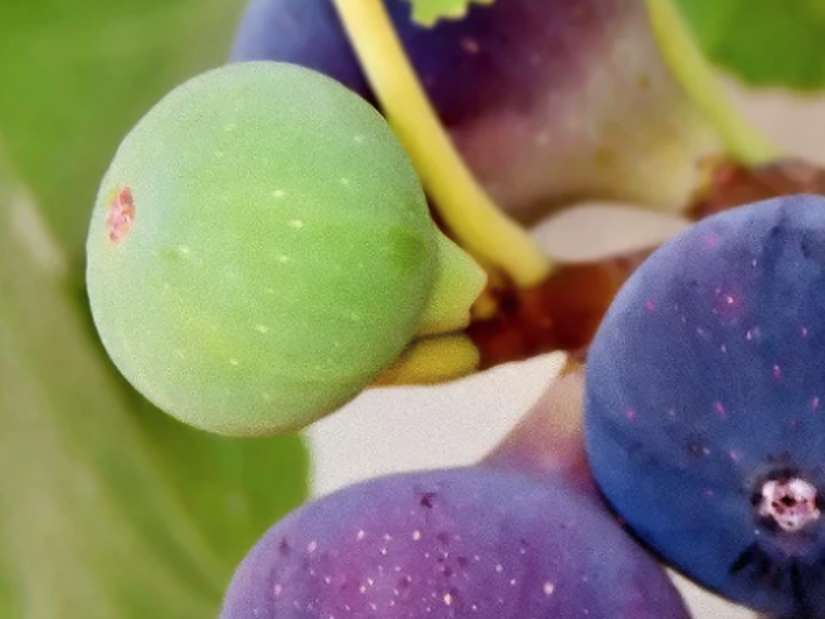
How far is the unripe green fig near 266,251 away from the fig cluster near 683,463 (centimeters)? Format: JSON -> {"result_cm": 4.7}
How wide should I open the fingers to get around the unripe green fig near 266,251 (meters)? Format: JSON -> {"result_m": 0.036}
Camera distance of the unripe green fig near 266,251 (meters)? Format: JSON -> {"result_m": 0.244}
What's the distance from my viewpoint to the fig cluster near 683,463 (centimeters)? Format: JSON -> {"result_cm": 25.5}
